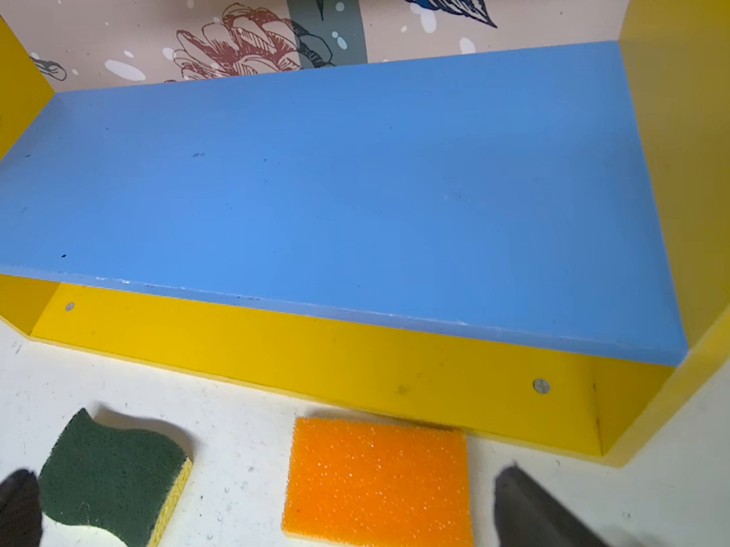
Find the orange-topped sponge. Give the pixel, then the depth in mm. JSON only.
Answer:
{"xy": [381, 490], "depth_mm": 309}

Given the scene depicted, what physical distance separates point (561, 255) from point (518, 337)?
4.4 centimetres

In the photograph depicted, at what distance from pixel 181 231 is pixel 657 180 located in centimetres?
25.8

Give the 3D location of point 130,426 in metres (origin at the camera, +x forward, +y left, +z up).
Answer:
(0.367, 0.200, -0.123)

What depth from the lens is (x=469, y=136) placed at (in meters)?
0.29

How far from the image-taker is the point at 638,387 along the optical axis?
26.7cm

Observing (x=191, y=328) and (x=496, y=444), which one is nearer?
(x=496, y=444)

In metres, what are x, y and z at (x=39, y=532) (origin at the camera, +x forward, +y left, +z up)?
(0.088, 0.068, -0.051)

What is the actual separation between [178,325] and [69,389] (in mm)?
119

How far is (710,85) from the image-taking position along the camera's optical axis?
0.20 meters

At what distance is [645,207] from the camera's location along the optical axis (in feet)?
0.82

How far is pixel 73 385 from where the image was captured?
15.41 inches

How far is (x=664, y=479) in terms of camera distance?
32.3 centimetres

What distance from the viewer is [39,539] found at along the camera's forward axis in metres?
0.09

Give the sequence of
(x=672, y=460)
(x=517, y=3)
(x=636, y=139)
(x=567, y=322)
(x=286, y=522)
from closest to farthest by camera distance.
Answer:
1. (x=567, y=322)
2. (x=636, y=139)
3. (x=286, y=522)
4. (x=672, y=460)
5. (x=517, y=3)

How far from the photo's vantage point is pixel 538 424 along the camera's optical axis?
0.33 metres

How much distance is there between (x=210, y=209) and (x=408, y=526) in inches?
8.65

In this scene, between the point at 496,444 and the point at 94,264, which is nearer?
the point at 94,264
